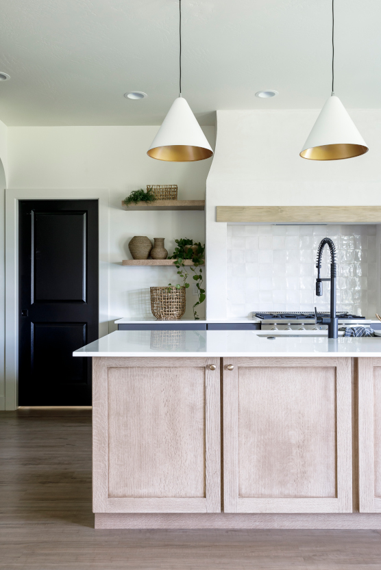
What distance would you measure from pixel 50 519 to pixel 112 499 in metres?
0.41

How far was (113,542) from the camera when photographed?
2.14 meters

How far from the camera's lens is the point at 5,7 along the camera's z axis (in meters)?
2.70

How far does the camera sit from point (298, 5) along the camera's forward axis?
270 centimetres

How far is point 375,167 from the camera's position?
4277mm

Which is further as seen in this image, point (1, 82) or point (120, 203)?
point (120, 203)

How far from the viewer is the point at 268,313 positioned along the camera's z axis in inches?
176

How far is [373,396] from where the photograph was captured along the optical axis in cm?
221

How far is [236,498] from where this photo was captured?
2.20 m

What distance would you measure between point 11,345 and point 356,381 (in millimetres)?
3543

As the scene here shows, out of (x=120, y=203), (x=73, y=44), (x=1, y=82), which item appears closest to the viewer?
(x=73, y=44)

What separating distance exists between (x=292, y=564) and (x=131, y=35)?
3.03 meters

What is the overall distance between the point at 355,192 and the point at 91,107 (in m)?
2.48

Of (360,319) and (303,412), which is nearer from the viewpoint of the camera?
(303,412)

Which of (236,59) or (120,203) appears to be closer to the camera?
(236,59)

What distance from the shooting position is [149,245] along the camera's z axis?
4598 millimetres

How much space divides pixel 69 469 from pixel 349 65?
3.38 m

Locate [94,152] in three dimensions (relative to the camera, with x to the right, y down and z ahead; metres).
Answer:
(-0.96, -1.33, 4.75)

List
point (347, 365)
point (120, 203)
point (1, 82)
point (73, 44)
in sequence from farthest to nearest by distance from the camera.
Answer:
point (120, 203) → point (1, 82) → point (73, 44) → point (347, 365)

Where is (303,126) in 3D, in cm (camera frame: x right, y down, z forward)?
(102, -144, 432)

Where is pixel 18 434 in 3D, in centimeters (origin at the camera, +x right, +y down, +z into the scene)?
(-139, 121, 384)

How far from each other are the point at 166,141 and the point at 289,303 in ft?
9.11

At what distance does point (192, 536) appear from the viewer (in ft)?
7.22
